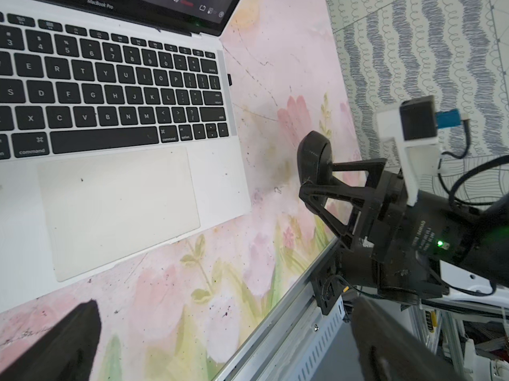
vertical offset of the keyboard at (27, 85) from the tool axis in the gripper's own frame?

0.047 metres up

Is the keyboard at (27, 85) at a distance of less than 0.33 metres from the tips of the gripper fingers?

Yes

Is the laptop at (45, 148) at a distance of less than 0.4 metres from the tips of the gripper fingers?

Yes

